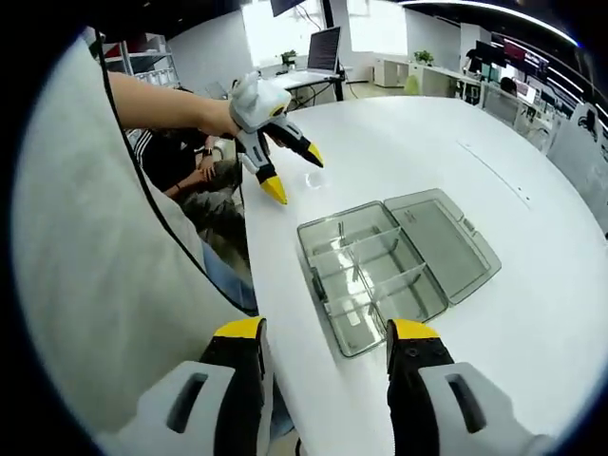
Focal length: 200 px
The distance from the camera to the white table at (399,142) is 437 mm.
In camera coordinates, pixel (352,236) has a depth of 283 mm.
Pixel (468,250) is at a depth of 223 mm.
